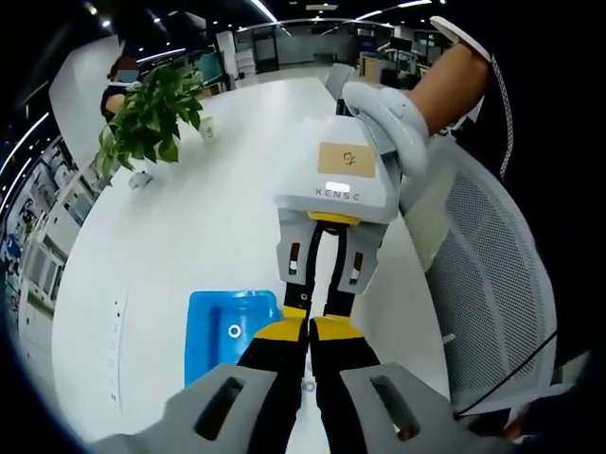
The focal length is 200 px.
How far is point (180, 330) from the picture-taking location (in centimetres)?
24.2

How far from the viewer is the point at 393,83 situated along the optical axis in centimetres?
348.7

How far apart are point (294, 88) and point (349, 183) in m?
1.258

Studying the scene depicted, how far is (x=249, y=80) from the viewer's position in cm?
400.6

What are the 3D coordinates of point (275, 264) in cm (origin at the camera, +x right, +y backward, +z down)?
(-4.9, -30.9, 5.7)

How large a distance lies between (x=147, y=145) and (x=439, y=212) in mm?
668

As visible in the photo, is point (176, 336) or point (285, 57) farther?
point (285, 57)

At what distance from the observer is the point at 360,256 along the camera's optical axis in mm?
149

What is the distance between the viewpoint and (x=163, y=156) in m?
0.403

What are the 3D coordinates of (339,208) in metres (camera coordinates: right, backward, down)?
(0.014, -0.086, -0.008)

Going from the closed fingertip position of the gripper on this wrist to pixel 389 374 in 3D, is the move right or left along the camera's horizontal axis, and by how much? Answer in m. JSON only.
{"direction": "right", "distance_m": 0.024}

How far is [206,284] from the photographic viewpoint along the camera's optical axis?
0.293 meters

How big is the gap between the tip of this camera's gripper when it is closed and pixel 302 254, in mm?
56

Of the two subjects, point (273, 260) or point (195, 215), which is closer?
point (273, 260)

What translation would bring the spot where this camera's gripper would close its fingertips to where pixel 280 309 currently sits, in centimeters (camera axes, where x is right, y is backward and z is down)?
(-4.0, -14.8, 5.7)

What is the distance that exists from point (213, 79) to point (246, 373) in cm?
185.1

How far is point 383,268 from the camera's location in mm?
289

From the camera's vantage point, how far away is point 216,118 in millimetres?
794

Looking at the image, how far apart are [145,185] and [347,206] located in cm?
72.7

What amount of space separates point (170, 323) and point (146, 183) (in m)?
0.530

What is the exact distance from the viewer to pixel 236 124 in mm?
693

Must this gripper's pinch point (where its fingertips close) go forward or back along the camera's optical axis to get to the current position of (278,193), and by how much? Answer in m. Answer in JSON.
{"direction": "back", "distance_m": 0.026}

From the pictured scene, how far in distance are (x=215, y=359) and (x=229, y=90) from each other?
72.81 inches

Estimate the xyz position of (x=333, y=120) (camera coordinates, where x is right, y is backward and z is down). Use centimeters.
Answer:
(1.3, -8.6, -5.2)

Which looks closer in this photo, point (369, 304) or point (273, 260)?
point (369, 304)

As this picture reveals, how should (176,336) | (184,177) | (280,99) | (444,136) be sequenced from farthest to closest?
(280,99)
(184,177)
(444,136)
(176,336)

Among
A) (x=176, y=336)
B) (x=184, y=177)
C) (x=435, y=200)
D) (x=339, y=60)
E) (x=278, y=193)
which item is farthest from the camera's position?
(x=339, y=60)
